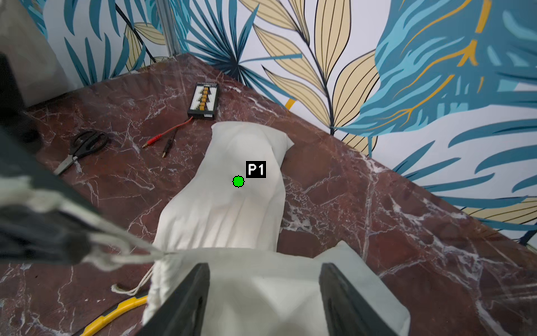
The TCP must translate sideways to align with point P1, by 4.2 cm left.
